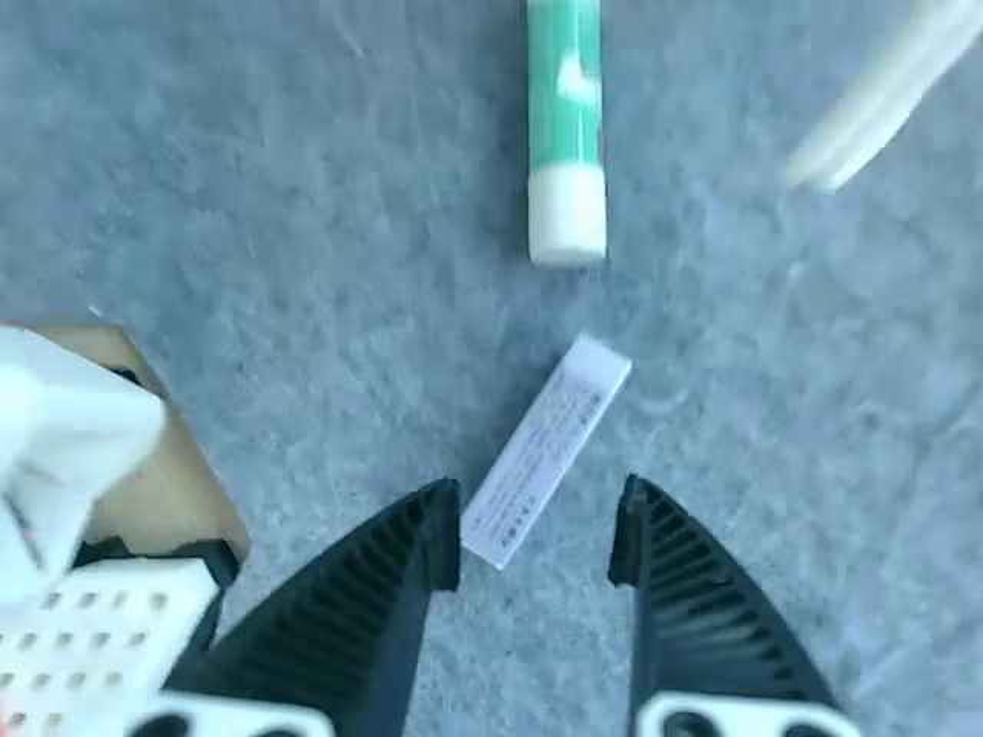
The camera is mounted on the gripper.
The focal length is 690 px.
1. What's the small white block's width?
0.6 in.
2. How long is the small white block from one end to the other?
(A) 2.3 in (B) 1.2 in
A
3. Using depth, how far is the green-and-white stick at column 567, row 91 from the small white block at column 546, row 452?
(A) 3.6 in (B) 0.9 in (C) 1.8 in (D) 0.5 in
A
